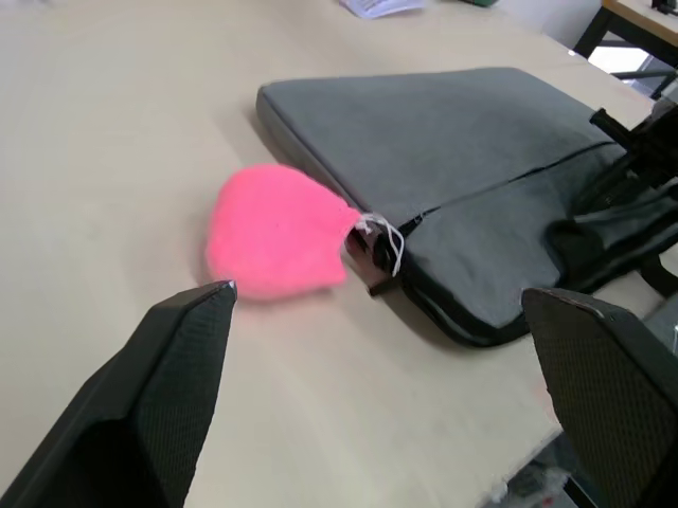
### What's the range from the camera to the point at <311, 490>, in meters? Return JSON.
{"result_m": 0.171}

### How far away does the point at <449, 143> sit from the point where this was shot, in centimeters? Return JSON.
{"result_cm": 34.1}

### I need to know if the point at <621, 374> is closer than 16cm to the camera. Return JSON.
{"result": true}

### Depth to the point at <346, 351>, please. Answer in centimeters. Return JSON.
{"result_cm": 21.9}

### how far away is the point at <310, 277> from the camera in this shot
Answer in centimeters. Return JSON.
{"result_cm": 22.8}

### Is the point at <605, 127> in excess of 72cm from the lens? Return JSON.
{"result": false}

